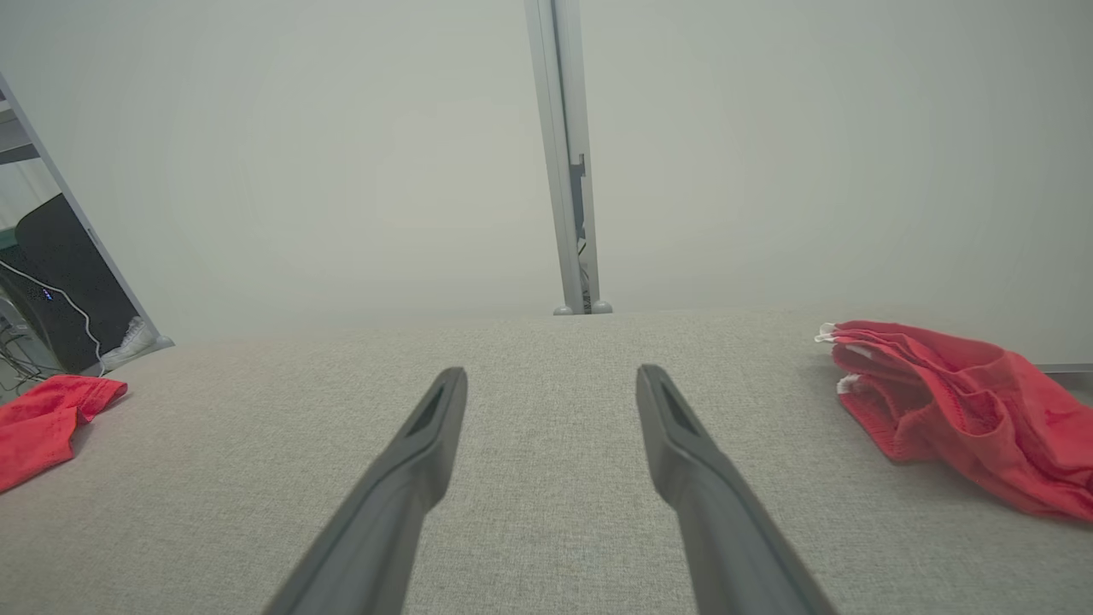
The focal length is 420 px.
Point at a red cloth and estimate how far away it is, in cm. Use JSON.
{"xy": [946, 395], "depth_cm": 21.1}
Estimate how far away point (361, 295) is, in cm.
85.6
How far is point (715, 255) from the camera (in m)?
0.72
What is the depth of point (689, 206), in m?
0.69
